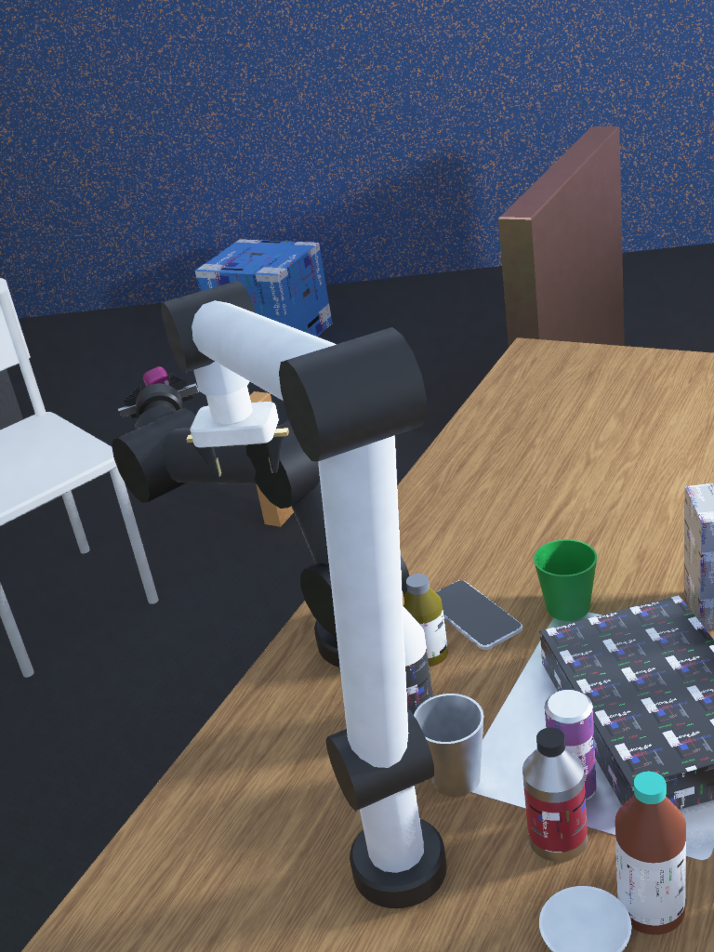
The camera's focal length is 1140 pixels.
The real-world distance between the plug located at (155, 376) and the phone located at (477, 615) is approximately 2.1 ft.
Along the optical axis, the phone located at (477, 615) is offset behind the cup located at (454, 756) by 1.0 ft.
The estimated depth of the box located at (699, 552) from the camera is 4.9 ft.
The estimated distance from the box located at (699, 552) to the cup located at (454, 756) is 1.4 ft.
